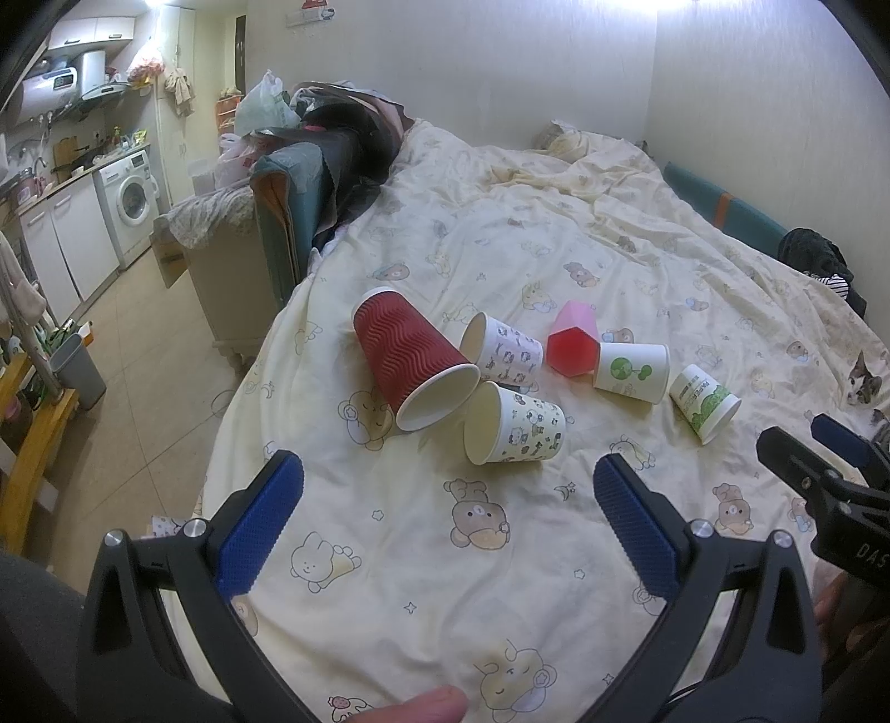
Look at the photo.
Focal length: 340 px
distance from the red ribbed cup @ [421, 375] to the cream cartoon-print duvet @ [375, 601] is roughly 0.18 m
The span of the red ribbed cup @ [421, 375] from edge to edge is 0.07 m.
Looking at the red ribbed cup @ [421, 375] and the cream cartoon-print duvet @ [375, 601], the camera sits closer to the cream cartoon-print duvet.
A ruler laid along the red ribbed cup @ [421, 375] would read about 0.13 m.
